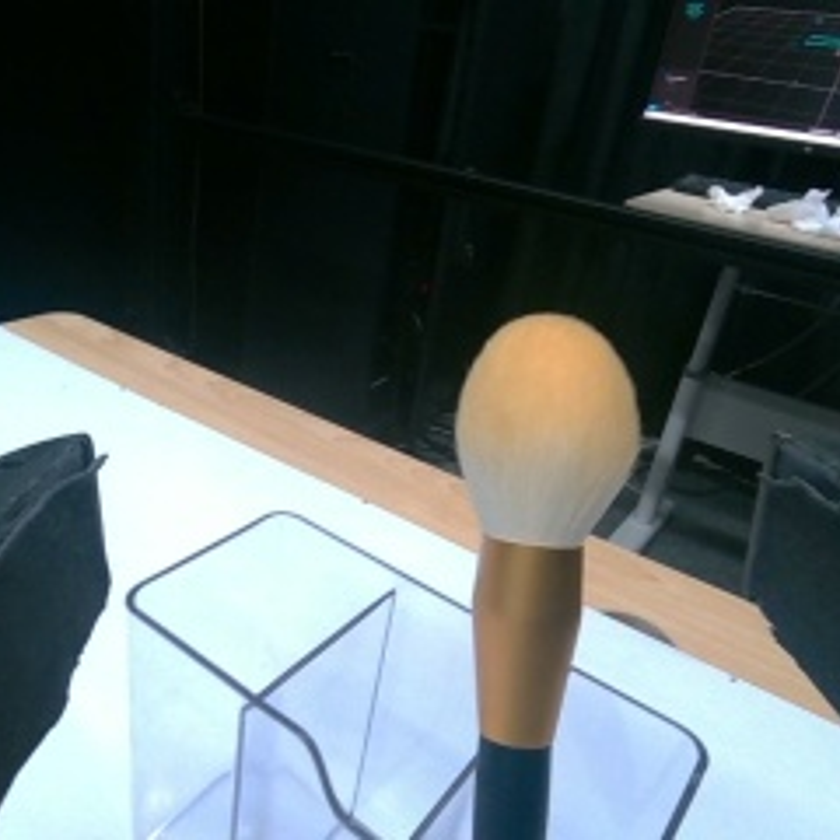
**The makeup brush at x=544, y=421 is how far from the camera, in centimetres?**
15.6 cm

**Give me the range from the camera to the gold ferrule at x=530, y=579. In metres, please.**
0.164 m

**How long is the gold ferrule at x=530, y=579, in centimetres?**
4.5 cm

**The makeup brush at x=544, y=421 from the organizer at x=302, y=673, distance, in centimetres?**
8.5 cm

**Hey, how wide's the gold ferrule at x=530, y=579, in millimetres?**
20 mm

